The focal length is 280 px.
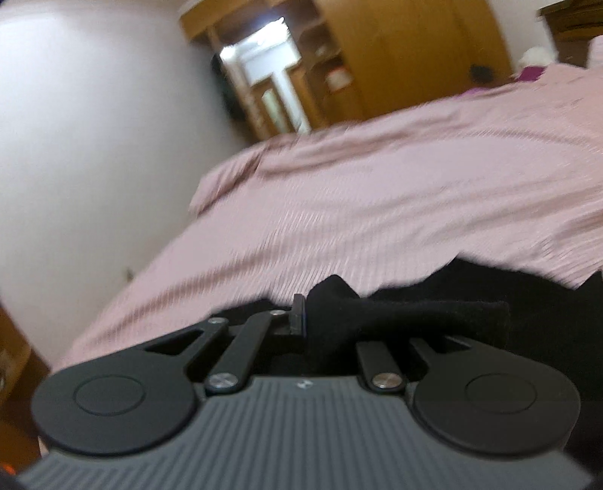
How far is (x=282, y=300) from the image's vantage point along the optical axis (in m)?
0.361

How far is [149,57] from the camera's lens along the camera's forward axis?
6.104 feet

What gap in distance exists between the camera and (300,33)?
96.64 inches

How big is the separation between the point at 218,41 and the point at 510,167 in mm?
2934

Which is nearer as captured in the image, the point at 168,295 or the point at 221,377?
the point at 221,377

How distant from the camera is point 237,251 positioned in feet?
1.829

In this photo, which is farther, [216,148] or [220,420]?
[216,148]

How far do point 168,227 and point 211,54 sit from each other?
2185 millimetres

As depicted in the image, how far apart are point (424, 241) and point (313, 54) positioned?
306.4cm

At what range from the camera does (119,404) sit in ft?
0.135

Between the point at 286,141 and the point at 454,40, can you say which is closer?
the point at 286,141

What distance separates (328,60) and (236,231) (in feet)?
8.633

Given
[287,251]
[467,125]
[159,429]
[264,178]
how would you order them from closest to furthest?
[159,429] < [287,251] < [467,125] < [264,178]

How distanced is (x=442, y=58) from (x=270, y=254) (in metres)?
2.573

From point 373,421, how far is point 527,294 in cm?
24.2

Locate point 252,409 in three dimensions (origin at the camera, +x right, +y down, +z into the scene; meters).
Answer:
(-0.011, 0.035, 0.048)

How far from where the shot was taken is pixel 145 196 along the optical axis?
1.805 metres

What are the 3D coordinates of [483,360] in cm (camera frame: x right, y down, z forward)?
(4.5, 3.2, 5.6)

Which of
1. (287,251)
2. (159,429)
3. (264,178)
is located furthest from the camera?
(264,178)

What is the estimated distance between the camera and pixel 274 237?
0.528m

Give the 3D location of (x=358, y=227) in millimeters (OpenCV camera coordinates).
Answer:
(82, -14, 437)

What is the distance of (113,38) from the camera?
1.482 m

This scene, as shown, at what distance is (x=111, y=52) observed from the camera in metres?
1.491
